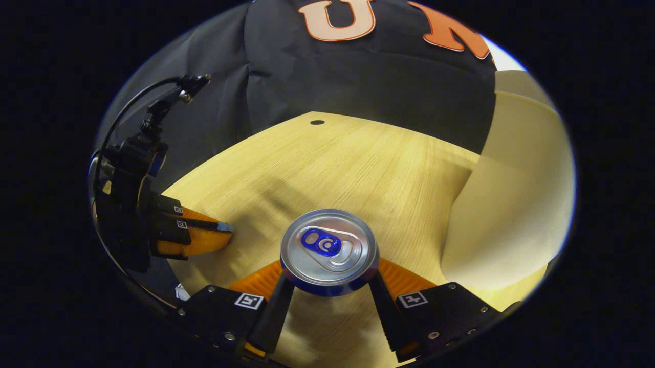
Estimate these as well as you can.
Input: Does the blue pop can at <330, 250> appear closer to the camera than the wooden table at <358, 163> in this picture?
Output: yep
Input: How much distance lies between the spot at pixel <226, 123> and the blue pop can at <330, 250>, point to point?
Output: 63.4cm
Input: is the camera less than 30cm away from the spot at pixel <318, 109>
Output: nope
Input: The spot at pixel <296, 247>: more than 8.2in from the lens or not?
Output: nope
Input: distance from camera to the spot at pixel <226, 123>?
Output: 48.2cm
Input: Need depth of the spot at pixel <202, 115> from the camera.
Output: 43.1cm
